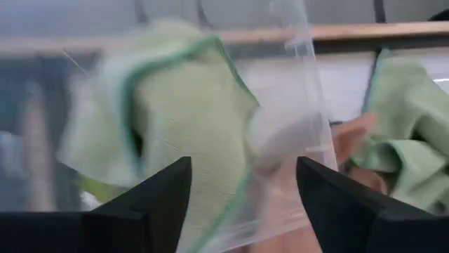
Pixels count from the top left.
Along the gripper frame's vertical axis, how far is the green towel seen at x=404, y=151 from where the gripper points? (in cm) Go 6.8 centimetres down.
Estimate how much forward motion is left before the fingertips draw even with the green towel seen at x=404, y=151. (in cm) 16.2 centimetres forward.
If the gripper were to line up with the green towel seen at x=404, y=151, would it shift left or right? I'd say right.
